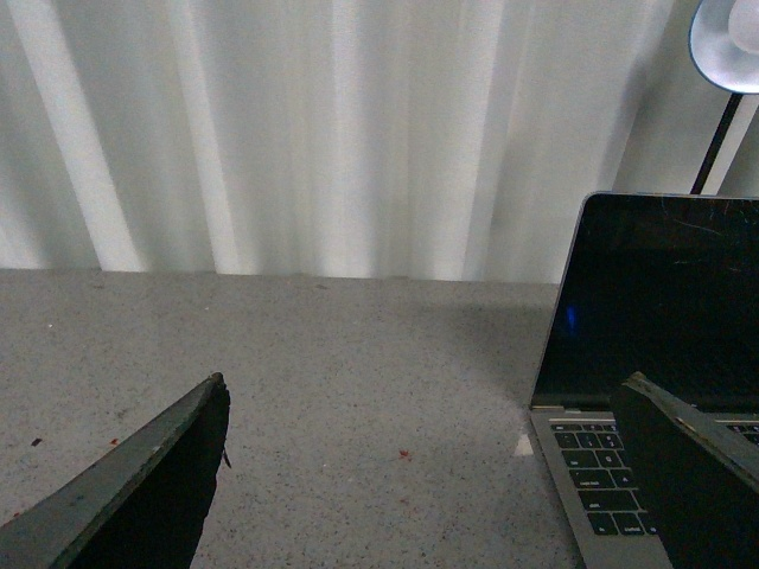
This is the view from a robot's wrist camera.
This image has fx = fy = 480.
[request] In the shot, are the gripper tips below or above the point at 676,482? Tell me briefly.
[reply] In the shot, the gripper tips are above the point at 676,482.
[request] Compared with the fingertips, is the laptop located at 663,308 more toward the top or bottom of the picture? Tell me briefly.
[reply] The laptop located at 663,308 is closer to the top edge than the fingertips.
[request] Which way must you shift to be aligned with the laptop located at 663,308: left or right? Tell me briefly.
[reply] Looks like right.
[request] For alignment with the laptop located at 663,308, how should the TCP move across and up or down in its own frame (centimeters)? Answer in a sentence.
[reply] Shift 22.1 cm right and 13.2 cm down.
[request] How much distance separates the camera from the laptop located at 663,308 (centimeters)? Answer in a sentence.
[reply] It's 37.9 cm away.
